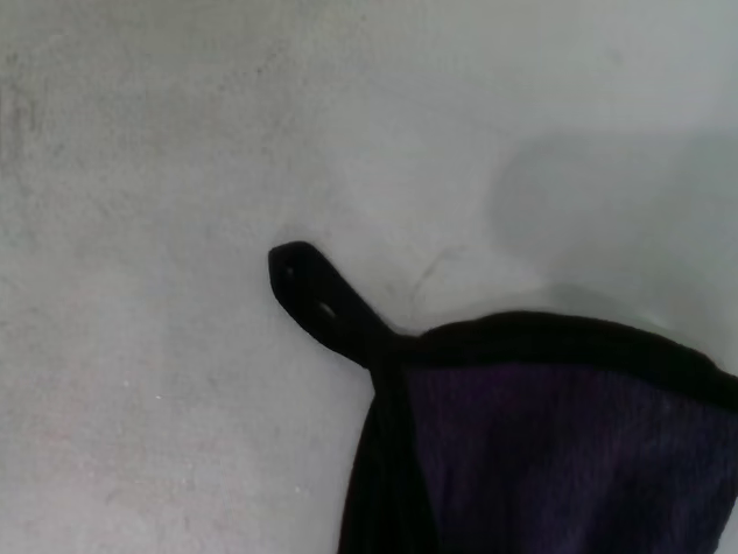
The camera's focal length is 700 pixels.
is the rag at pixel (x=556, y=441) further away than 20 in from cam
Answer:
No.
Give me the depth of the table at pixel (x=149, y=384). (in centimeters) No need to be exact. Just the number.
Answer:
19
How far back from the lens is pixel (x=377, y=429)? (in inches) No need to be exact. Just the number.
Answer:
8
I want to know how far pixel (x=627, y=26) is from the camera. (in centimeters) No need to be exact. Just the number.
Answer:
22
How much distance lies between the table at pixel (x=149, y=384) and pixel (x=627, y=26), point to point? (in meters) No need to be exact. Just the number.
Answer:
0.17
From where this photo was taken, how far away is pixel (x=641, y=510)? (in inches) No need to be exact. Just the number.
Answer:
8
